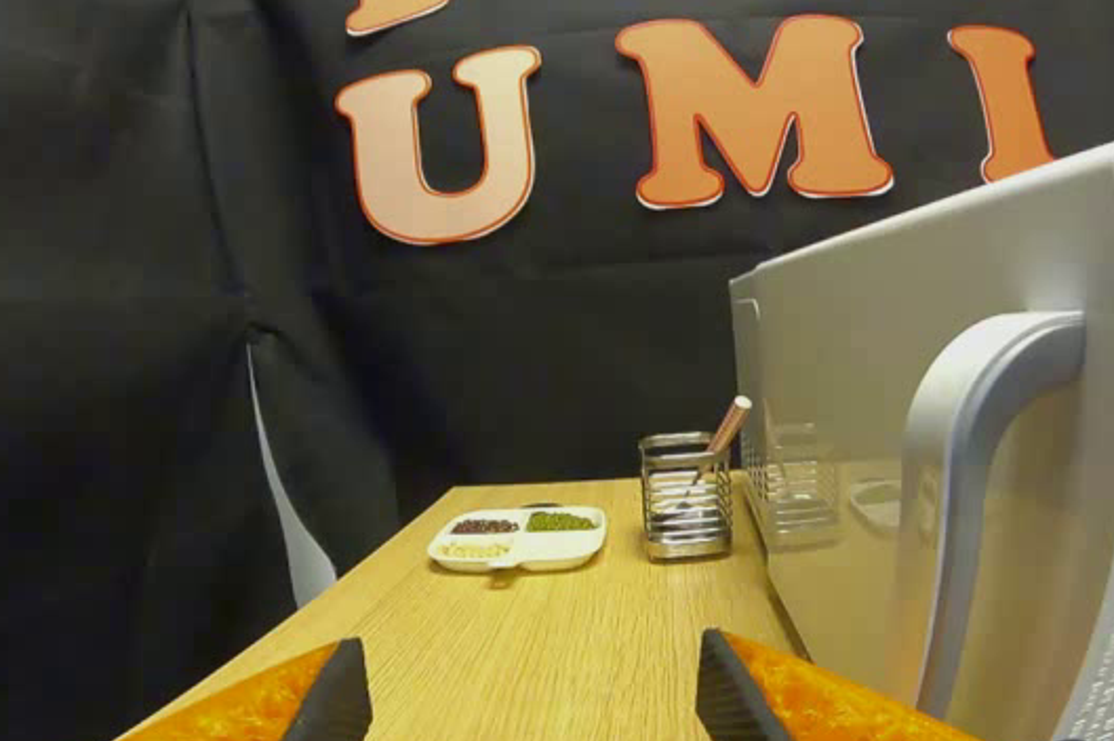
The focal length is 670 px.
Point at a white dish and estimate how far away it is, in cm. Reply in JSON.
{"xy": [538, 550], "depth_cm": 56.4}
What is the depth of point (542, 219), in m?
0.873
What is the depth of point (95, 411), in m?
0.680
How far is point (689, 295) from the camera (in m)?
0.853
